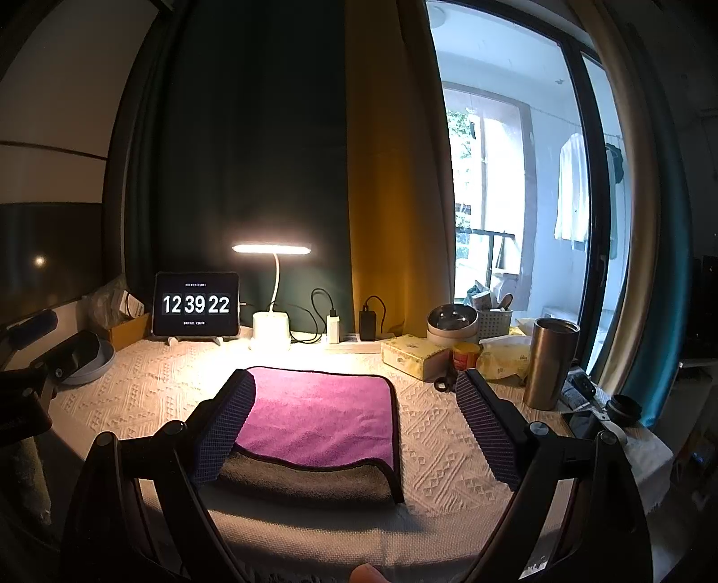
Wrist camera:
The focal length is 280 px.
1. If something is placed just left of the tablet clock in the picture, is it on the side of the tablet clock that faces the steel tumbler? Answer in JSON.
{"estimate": "no"}
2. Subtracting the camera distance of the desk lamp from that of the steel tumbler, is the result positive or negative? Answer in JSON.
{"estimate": "negative"}
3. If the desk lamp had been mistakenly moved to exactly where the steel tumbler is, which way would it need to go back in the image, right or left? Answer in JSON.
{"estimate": "left"}
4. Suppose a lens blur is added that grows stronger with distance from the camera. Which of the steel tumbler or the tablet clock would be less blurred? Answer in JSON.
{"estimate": "the steel tumbler"}
